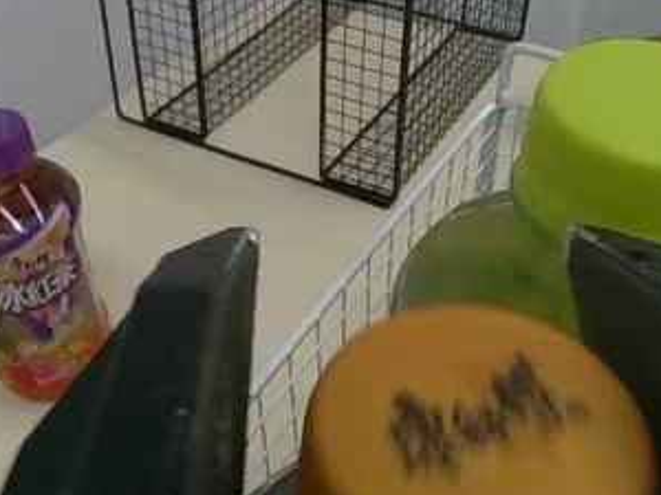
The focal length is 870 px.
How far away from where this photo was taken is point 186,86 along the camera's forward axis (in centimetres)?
68.1

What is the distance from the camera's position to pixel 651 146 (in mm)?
101

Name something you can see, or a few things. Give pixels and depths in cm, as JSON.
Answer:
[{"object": "cap", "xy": [474, 487], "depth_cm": 6.4}, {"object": "small purple-capped bottle", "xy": [25, 280], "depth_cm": 39.5}]

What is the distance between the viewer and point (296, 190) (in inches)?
22.94

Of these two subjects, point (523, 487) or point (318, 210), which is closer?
point (523, 487)

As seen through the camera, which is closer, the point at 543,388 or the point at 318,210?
the point at 543,388

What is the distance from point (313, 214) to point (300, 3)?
32.0 centimetres

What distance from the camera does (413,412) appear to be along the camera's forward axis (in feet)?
0.228

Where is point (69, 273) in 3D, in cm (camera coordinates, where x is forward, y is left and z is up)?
(41.1, 12.3, -1.2)

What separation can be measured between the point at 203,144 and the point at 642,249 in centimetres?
55.9

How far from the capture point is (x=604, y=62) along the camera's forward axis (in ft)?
0.371

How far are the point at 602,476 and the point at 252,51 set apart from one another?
698 mm

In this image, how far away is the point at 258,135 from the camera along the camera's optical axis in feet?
2.086

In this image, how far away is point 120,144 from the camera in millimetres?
626

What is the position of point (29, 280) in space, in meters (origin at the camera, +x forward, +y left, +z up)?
(0.395, 0.136, -0.015)

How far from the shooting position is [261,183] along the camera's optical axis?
590 millimetres

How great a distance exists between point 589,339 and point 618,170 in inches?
0.94
